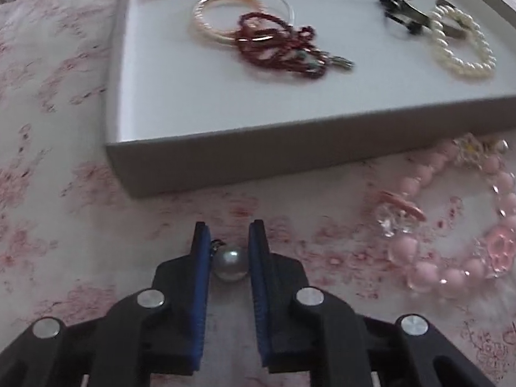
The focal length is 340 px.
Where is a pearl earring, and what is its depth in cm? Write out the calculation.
Pixel: (229, 262)
Opposite edges: (230, 244), (230, 282)
Size in pixels = 282 - 244 = 38 px
Real size ~ 1.4 cm
Distance from the camera = focal length * real size / size in pixels = 340 * 1.4 / 38 = 12.5 cm
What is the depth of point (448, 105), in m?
0.127
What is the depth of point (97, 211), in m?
0.138
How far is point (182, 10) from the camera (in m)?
0.240
